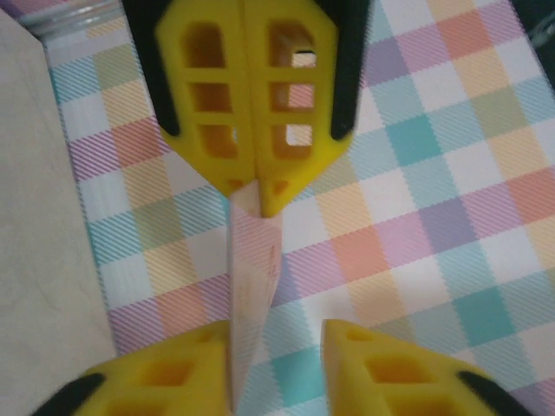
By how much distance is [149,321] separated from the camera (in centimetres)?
63.7

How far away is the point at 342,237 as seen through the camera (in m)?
0.650

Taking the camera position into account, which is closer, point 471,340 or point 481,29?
point 471,340

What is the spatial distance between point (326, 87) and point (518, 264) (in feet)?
2.391

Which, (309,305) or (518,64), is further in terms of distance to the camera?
(518,64)

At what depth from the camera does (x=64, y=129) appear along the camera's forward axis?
0.694 meters

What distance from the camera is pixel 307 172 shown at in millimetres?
89

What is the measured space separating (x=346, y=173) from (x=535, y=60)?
1.506 feet

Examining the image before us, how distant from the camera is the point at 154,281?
648mm

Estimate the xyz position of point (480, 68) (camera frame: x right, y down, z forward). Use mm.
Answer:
(424, -289, 690)

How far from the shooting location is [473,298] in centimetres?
62.8

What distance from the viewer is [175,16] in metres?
0.071

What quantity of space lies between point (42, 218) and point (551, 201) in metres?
0.904

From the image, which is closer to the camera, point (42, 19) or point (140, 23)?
point (140, 23)

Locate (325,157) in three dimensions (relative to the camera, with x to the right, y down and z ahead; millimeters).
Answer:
(13, -13, 86)

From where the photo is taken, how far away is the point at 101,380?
0.204ft

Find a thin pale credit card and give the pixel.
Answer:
[251, 269]

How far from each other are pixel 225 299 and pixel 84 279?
0.246m
